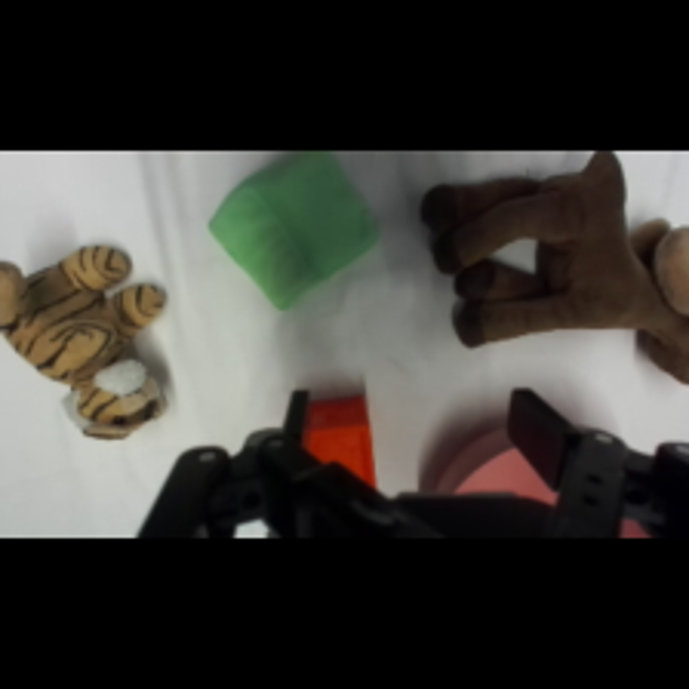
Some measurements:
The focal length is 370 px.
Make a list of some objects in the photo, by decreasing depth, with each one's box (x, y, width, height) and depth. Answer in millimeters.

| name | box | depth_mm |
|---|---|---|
| red block | [305, 397, 73, 92] | 263 |
| pink bowl | [437, 431, 212, 107] | 262 |
| brown plush toy | [0, 246, 166, 194] | 246 |
| brown plush toy | [421, 154, 268, 230] | 237 |
| green cube | [209, 151, 169, 160] | 234 |

